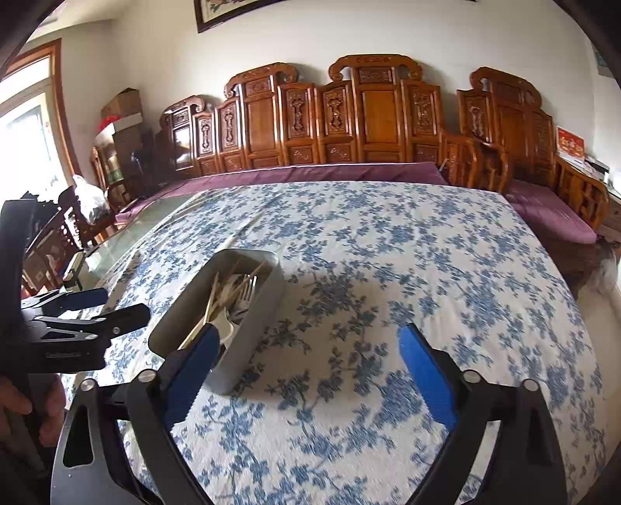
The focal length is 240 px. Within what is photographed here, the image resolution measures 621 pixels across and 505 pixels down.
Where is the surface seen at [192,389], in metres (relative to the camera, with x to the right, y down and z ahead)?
(-0.049, 0.054, 0.082)

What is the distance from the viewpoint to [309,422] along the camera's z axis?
20.3 cm

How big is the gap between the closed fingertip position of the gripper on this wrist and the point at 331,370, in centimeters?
14.8

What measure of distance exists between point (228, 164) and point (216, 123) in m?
0.318

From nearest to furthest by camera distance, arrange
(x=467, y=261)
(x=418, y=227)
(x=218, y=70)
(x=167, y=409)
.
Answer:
1. (x=167, y=409)
2. (x=467, y=261)
3. (x=418, y=227)
4. (x=218, y=70)

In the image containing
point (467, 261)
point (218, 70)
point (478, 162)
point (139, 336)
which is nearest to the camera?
point (139, 336)

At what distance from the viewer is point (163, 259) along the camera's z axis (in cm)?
49.0

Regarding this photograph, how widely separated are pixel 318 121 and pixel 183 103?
3.513 feet

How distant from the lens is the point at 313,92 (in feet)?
3.620

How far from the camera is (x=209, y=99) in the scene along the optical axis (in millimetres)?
1297

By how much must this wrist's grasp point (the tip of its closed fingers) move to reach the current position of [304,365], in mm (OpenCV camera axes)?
(-6, 82, 129)

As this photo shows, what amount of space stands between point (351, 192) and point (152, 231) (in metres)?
0.614

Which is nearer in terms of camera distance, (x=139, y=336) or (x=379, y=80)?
(x=139, y=336)

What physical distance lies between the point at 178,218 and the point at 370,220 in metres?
0.572

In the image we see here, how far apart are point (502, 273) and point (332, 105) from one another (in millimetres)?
1211

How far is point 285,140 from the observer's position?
1.273 m

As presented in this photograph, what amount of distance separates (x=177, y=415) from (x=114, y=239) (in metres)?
0.929

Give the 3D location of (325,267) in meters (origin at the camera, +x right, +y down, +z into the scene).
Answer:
(0.027, 0.008, 0.391)

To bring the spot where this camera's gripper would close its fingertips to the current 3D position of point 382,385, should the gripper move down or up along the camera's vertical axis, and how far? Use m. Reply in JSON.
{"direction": "down", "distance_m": 0.095}

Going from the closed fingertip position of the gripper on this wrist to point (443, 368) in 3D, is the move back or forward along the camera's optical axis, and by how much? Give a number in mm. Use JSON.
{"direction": "back", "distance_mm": 53}

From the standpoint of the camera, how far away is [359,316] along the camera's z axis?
303mm

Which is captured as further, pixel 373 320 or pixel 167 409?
pixel 373 320

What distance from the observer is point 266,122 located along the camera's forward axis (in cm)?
125.9

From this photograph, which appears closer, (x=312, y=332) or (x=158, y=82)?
(x=312, y=332)

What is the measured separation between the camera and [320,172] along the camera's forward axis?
112.0 centimetres

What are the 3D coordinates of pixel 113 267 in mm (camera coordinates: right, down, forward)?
(-546, 13, 501)

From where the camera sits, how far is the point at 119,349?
290mm
